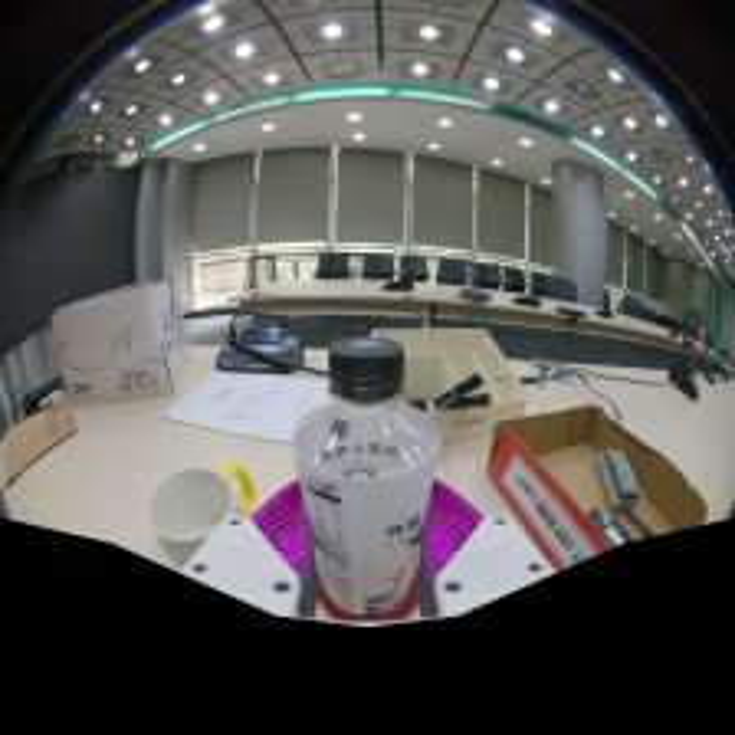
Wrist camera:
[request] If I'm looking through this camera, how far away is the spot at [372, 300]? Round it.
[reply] Maybe 165 centimetres.
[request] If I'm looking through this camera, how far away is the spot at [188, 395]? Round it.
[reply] Maybe 47 centimetres.
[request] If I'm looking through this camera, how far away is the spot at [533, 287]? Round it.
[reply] Maybe 510 centimetres.
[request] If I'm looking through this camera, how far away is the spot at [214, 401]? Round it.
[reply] Maybe 46 centimetres.
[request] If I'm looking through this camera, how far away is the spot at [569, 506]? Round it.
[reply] Maybe 18 centimetres.
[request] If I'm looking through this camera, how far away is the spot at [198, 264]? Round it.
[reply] Maybe 432 centimetres.
